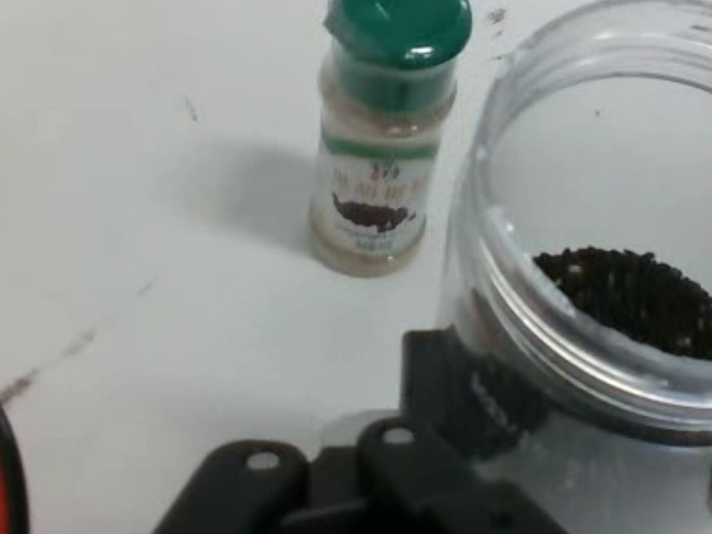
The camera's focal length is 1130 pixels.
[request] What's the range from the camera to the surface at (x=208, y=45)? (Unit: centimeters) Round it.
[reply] Roughly 41 cm
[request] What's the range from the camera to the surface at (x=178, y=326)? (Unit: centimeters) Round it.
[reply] Roughly 35 cm
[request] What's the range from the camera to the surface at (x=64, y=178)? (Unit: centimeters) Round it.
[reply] Roughly 38 cm
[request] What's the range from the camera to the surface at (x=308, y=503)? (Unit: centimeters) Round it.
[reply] Roughly 14 cm
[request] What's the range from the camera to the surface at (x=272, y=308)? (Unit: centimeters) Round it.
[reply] Roughly 35 cm
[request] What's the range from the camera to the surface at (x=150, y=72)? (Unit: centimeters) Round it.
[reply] Roughly 40 cm
